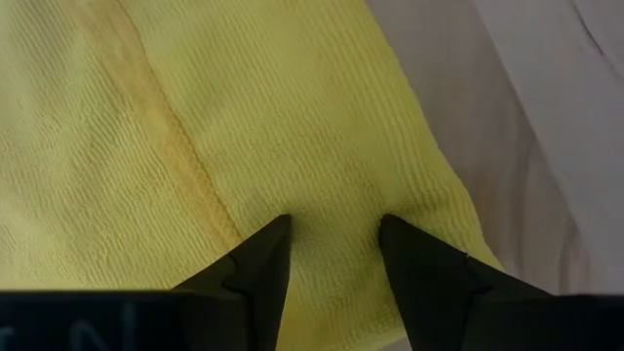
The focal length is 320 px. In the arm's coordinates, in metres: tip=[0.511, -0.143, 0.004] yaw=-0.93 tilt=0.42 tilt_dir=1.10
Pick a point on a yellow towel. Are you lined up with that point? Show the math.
Yellow towel: at (207, 115)
Where the gripper would land: (343, 233)
Offset right in the image ~ -0.048 m
Offset up in the image ~ 0.042 m
Image right, in the arm's axes = (cos(yaw), sin(yaw)) = (cos(-0.93), sin(-0.93)) = (0.598, -0.802)
Image up, in the arm's axes = (-sin(yaw), cos(yaw)) = (0.802, 0.598)
Move = offset right * image right + offset up * image up = -0.048 * (0.598, -0.802) + 0.042 * (0.802, 0.598) = (0.005, 0.064) m
Goal = tip + move = (0.511, -0.143) + (0.005, 0.064) = (0.516, -0.079) m
Length of the move = sqrt(0.005**2 + 0.064**2) = 0.064 m
Lined up (within 0.02 m)? 0.064 >= 0.02, so no
